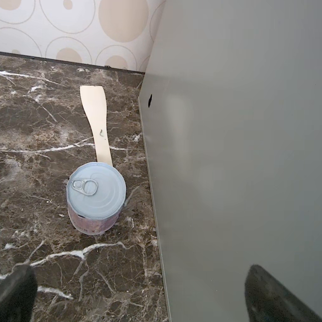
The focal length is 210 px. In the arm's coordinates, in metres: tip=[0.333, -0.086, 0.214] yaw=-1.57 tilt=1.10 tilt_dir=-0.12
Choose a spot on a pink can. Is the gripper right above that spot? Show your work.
Pink can: at (96, 197)
Going straight down, the gripper lands at: (99, 305)
Gap right in the picture ~ -0.019 m
Gap up in the picture ~ 0.104 m
Picture right, in the arm's axes = (cos(yaw), sin(yaw)) = (cos(-1.57), sin(-1.57)) = (0.001, -1.000)
Picture up, in the arm's axes = (-sin(yaw), cos(yaw)) = (1.000, 0.001)
Move = gap right * picture right + gap up * picture up = -0.019 * (0.001, -1.000) + 0.104 * (1.000, 0.001) = (0.104, 0.019) m
Goal = tip + move = (0.333, -0.086) + (0.104, 0.019) = (0.437, -0.067) m
Length of the move = sqrt(0.104**2 + 0.019**2) = 0.106 m
Lined up (within 0.02 m)? 0.106 >= 0.02, so no
